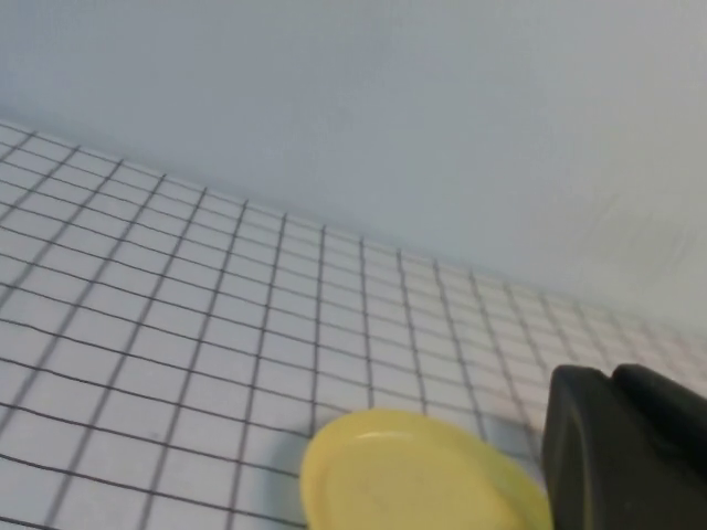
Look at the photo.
the yellow plate @ (409, 475) distance to camera - 0.469 m
the spot at pixel (446, 191) or the spot at pixel (305, 510) in front - The spot at pixel (305, 510)
proximity winner the spot at pixel (454, 416) vs the spot at pixel (210, 92) - The spot at pixel (454, 416)
distant one of the spot at pixel (545, 286), the spot at pixel (103, 347) - The spot at pixel (545, 286)
lens-to-spot at pixel (373, 262) distance - 0.748 m
